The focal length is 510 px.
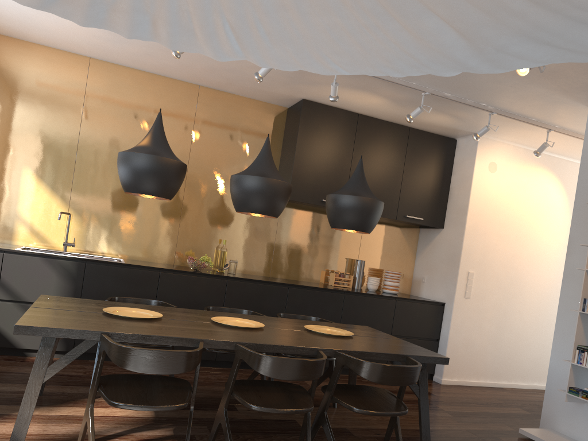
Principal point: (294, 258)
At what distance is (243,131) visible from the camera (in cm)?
551

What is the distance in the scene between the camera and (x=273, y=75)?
15.4 ft

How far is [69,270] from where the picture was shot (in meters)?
4.34

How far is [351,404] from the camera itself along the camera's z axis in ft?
9.51

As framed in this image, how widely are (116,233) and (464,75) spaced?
3.54 m

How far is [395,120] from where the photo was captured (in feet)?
18.2

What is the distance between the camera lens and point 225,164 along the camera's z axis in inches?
215

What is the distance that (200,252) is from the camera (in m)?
5.43

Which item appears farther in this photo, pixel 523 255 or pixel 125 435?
pixel 523 255

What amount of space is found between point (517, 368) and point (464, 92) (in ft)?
11.0

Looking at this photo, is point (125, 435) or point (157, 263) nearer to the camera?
point (125, 435)

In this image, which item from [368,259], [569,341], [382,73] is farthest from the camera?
[368,259]

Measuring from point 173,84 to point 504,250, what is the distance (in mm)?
4059

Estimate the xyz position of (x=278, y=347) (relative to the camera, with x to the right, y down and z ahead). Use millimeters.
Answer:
(-85, 496, 2849)

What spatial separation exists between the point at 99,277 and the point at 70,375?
2.90 ft

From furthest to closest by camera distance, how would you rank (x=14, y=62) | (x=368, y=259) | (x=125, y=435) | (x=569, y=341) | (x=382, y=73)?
(x=368, y=259)
(x=14, y=62)
(x=569, y=341)
(x=125, y=435)
(x=382, y=73)

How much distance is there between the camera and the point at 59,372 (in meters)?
3.98

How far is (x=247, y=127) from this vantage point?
5.52m

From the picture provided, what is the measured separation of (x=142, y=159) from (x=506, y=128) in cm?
393

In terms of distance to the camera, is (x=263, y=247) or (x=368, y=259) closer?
(x=263, y=247)

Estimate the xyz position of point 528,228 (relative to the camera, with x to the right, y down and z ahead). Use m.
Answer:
(2.73, -0.35, 5.90)

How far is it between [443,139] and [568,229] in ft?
6.27

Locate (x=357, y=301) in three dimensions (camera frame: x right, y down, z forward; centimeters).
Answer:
(67, 45, 534)
